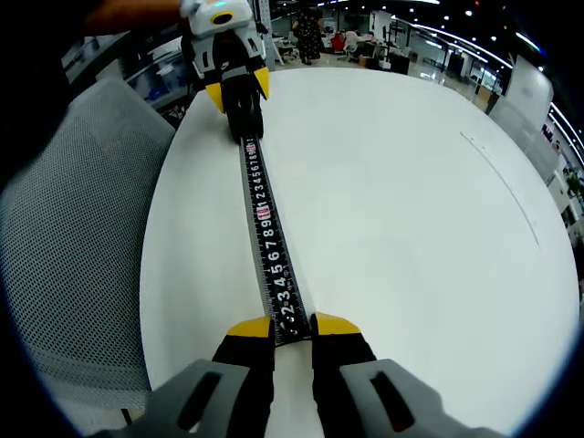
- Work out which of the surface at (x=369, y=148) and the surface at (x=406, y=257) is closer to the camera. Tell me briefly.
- Going with the surface at (x=406, y=257).
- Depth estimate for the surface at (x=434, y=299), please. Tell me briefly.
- Maybe 0.124 meters.
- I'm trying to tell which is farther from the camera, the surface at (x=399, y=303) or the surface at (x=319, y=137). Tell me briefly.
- The surface at (x=319, y=137) is more distant.
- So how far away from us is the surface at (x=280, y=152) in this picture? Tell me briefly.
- I'd estimate 0.221 meters.
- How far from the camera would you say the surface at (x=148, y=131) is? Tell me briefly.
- The camera is 0.237 meters from the surface at (x=148, y=131).
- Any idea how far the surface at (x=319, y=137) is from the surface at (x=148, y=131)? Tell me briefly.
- That's roughly 0.298 meters.
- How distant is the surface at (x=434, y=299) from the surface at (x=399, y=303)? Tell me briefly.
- Approximately 0.037 meters.
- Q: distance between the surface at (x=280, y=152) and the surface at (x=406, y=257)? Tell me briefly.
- approx 0.179 meters
